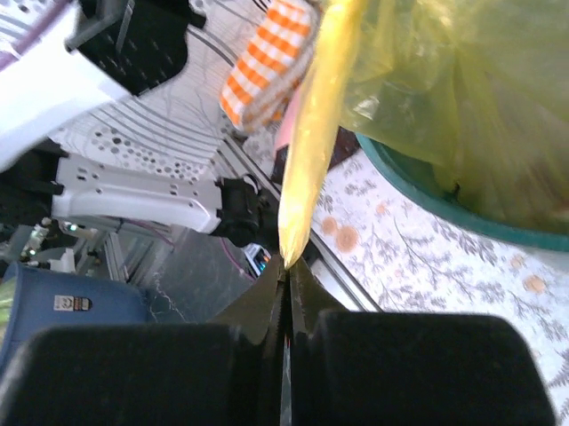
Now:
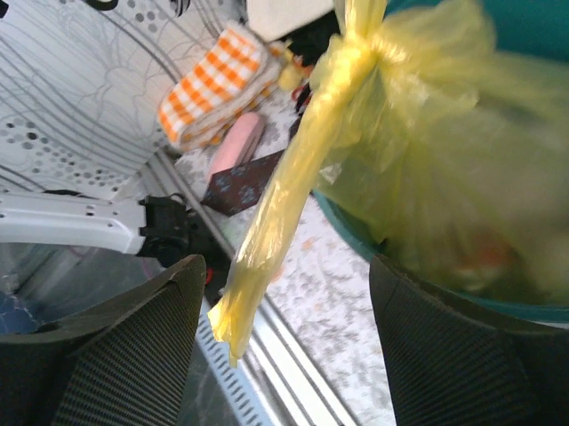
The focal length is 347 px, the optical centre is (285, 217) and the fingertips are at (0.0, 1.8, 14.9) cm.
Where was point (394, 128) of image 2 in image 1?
[432, 33]
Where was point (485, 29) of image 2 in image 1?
out of view
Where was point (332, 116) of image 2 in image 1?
[346, 29]
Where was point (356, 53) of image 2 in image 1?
out of view
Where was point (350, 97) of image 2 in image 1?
[367, 4]
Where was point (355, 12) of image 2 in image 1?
out of view
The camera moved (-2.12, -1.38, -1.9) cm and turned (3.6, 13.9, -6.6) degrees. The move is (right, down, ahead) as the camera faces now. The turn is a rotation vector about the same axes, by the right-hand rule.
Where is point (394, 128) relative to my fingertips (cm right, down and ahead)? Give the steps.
Same point in image 1: (432, 33)
Lens distortion: small
Without the rotation = (432, 33) rotated by (-3.6, -13.9, 6.6) degrees = (354, 84)
Shift in y = 84 − 128 = -44 px
Pixels from centre = 84 − 217 = -133 px
Depth = (focal length × move down − pixels from centre × move ahead) ÷ shift = (347 × (-1.38) − (-133) × (-1.9)) ÷ (-44) = (-478.86 − 252.7) ÷ (-44) = -731.56 ÷ (-44) = 16.6 cm
Right of the camera = (x − centre x) × depth ÷ focal length = (394 − 285) × 16.6 ÷ 347 = 5.2 cm
Down from the camera = (y − centre y) × depth ÷ focal length = (128 − 217) × 16.6 ÷ 347 = -4.3 cm
From the fingertips = (right, down, depth) − fingertips = (5.2, -4.3, 16.6) − (0.0, 1.8, 14.9) = (5.2, -6.1, 1.7) cm
If I closed now, would that point be between the fingertips? no
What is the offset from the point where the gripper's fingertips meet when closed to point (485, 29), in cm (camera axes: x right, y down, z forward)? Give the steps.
Same point in image 1: out of view, so can't triangulate
Depth by eye ≈ 15.5 cm
Right of the camera ≈ 9.1 cm
Down from the camera ≈ -8.6 cm
From the fingertips = (right, down, depth) − fingertips = (9.1, -8.6, 15.5) − (0.0, 1.8, 14.9) = (9.1, -10.4, 0.6) cm
If I closed now, would that point be between the fingertips? no
